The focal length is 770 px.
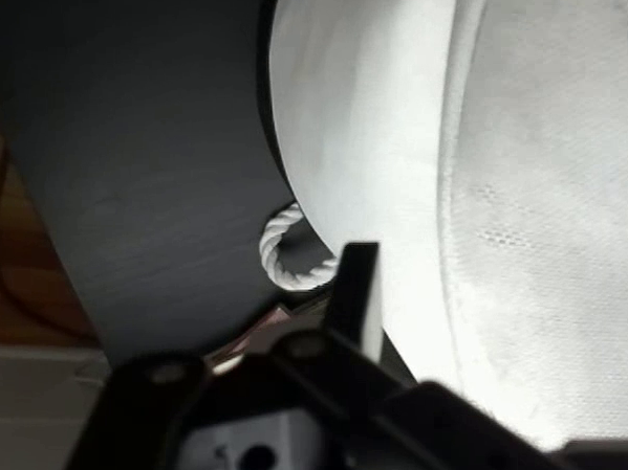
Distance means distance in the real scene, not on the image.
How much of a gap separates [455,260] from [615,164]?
0.046m

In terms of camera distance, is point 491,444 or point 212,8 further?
point 212,8

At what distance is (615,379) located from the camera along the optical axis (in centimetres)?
20.0

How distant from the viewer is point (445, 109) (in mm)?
179

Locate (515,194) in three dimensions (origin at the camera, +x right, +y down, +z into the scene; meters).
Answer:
(0.048, -0.010, 0.180)

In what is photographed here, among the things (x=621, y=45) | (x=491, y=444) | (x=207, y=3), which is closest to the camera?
(x=491, y=444)

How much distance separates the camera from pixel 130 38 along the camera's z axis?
2.062 ft

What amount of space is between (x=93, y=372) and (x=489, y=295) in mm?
990

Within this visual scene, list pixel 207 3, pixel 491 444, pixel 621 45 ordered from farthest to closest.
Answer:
pixel 207 3 > pixel 621 45 > pixel 491 444

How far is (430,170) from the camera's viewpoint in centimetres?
19.3

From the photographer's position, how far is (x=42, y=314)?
3.811 ft

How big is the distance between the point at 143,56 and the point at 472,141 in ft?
1.641

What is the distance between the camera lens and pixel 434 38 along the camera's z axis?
19.6 cm

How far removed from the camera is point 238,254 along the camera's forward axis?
2.218 ft

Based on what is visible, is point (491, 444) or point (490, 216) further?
point (490, 216)

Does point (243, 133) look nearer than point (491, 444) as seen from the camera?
No

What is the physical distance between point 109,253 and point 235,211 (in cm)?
10.8

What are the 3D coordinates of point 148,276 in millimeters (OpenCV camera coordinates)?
(-136, 34, 683)

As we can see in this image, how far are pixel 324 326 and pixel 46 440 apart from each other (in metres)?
0.916

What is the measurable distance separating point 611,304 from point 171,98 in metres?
0.502

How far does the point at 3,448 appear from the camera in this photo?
94.6 centimetres

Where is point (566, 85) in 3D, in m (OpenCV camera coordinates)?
(0.059, -0.035, 0.173)

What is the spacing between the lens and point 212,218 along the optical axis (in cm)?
66.8
